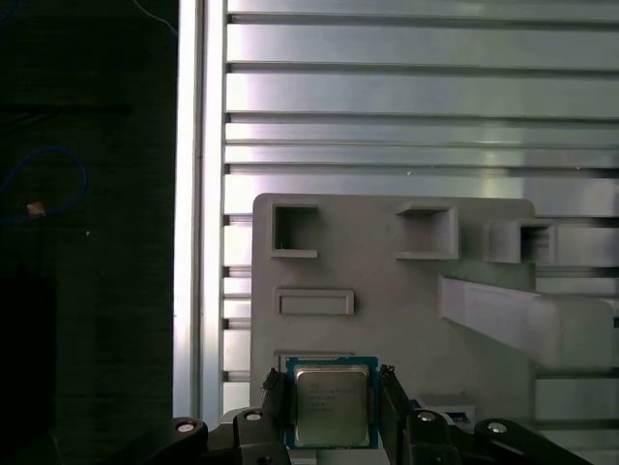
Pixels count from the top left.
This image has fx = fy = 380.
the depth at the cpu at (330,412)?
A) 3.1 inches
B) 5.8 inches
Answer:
B) 5.8 inches
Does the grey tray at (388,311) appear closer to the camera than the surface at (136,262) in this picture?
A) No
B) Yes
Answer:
B) Yes
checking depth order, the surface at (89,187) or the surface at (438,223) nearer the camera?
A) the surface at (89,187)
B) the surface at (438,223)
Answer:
B) the surface at (438,223)
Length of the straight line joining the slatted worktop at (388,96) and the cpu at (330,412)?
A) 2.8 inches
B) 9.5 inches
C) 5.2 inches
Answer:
B) 9.5 inches
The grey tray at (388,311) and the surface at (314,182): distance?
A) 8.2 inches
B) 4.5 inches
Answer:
B) 4.5 inches
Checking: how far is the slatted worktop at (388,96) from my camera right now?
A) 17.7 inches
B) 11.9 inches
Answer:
B) 11.9 inches
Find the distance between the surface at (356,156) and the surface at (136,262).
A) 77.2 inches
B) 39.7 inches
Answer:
B) 39.7 inches
